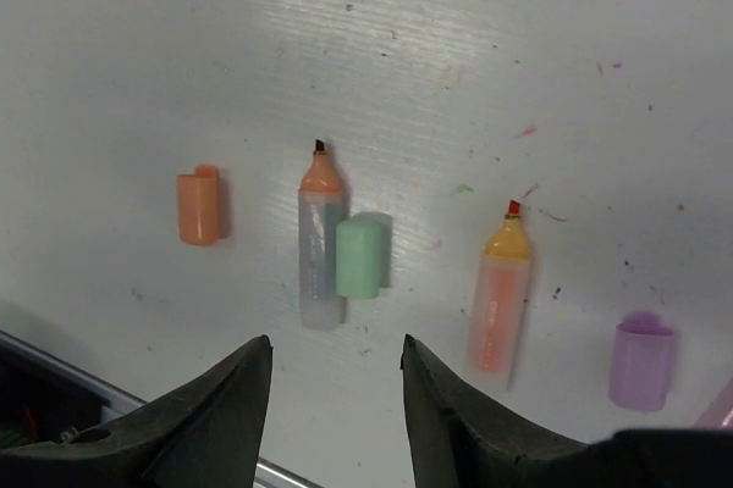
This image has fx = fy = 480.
Suppose the orange cap at (199, 188) is slid to the right in the camera's view while the gripper stays still. Relative to the gripper, is the orange cap at (199, 188) moving away from it or toward it?

toward it

Suppose the purple pen cap at (644, 347) gets flicked horizontally so it crosses the whole picture before leaving. Does it go right or left?

left

To move the view from the orange cap at (199, 188) over to the purple pen cap at (644, 347), should the camera pan right or left?

right

